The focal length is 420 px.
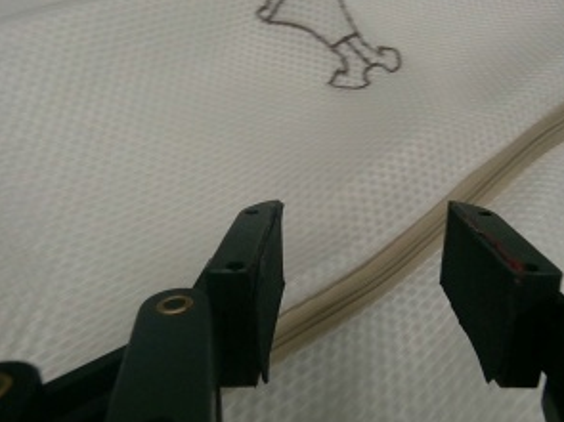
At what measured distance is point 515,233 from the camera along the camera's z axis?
0.081m

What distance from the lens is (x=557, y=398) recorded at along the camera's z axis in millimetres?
65

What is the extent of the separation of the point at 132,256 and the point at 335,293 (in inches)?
3.13

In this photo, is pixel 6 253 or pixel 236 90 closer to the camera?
pixel 6 253

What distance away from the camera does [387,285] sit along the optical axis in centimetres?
16.1

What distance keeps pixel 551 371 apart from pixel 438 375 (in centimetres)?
8.3

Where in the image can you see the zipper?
(511, 163)

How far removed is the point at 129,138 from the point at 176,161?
2.4 centimetres

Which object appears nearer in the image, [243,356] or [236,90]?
[243,356]

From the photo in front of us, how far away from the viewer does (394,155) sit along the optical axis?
19.1 centimetres

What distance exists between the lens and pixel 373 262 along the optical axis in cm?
16.1

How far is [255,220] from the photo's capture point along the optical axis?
93 millimetres

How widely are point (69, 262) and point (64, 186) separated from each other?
3.4 centimetres

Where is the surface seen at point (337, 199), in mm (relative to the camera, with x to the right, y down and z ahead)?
(25, -5, 181)

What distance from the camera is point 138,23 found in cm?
21.0

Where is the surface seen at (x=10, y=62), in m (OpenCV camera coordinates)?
(-0.119, -0.066, 0.196)

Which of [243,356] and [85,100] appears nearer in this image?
[243,356]

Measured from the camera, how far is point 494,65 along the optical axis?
0.231 metres
